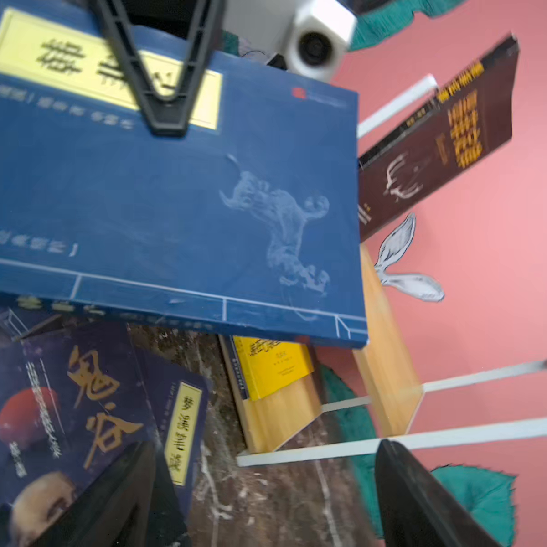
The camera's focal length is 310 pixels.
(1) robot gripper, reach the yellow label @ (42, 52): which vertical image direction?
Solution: up
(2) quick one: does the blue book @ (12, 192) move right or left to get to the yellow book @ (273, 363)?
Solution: right
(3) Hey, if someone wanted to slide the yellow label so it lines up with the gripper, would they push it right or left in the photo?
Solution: right
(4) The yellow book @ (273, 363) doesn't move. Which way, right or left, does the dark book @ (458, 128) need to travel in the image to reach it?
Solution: left
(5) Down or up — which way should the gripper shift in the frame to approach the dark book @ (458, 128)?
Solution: up
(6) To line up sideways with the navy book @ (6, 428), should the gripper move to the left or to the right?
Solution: left
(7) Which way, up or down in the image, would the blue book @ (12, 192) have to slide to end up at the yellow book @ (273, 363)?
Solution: down
